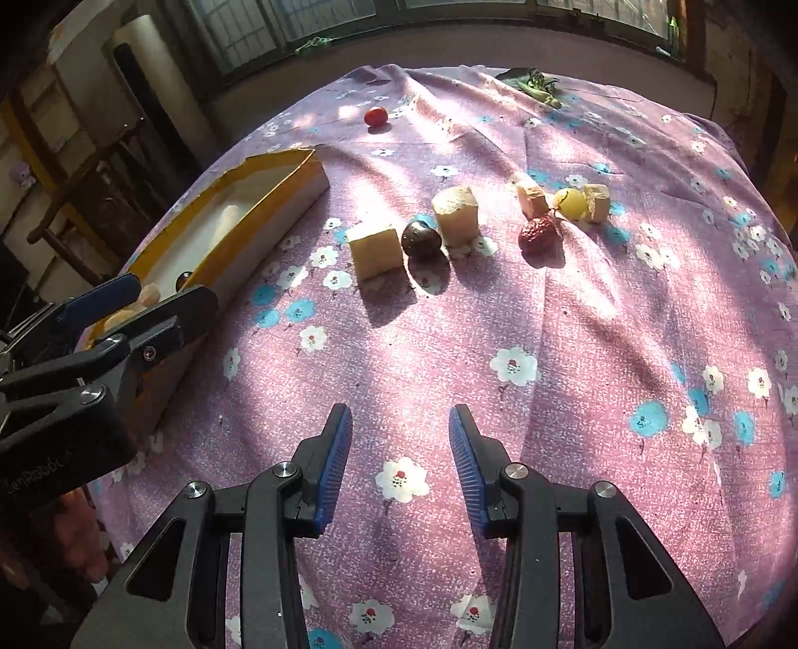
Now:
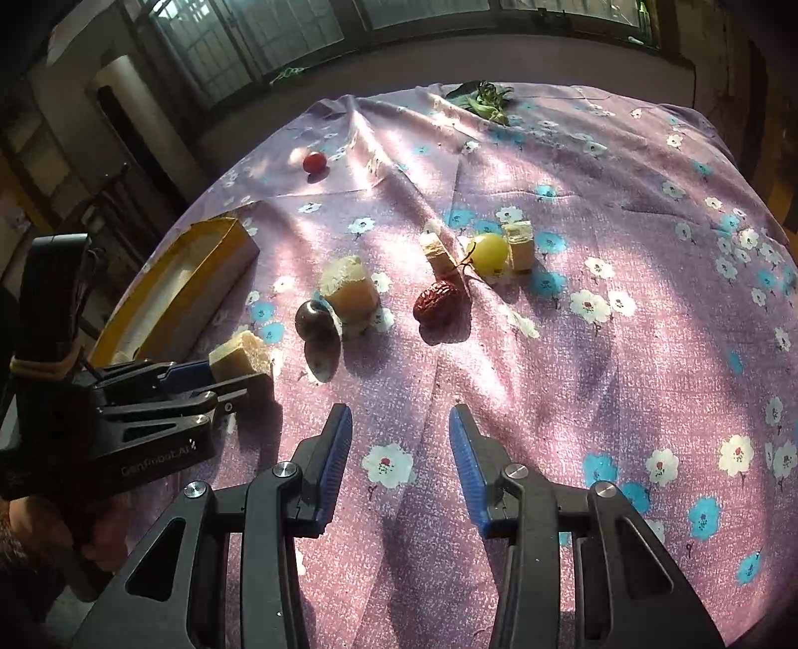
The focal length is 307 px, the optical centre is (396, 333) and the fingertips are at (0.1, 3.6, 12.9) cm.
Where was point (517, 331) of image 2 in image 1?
[608, 261]
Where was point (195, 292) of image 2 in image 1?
[268, 213]
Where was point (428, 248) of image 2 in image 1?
[530, 190]
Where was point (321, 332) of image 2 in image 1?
[427, 251]
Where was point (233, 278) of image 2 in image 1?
[304, 207]
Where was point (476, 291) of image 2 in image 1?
[568, 230]
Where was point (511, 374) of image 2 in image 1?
[612, 289]
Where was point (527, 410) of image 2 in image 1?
[628, 315]
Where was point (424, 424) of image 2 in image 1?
[541, 330]
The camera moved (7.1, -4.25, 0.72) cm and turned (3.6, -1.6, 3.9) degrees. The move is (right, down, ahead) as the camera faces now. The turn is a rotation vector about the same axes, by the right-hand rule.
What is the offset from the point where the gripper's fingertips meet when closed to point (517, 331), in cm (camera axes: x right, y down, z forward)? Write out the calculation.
Match in image 1: (608, 261)
Lens distortion: too large to triangulate
Estimated depth ≈ 14.5 cm
Right of the camera ≈ 6.0 cm
Down from the camera ≈ -0.1 cm
From the fingertips = (right, down, depth) − fingertips = (6.0, -0.1, 14.5) − (0.1, 3.6, 12.9) = (5.9, -3.7, 1.6) cm
Between the fingers? no
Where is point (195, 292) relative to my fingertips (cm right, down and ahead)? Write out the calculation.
Match in image 1: (268, 213)
Lens distortion: too large to triangulate
Estimated depth ≈ 22.4 cm
Right of the camera ≈ -17.6 cm
Down from the camera ≈ -3.5 cm
From the fingertips = (right, down, depth) − fingertips = (-17.6, -3.5, 22.4) − (0.1, 3.6, 12.9) = (-17.7, -7.1, 9.5) cm
Between the fingers? no
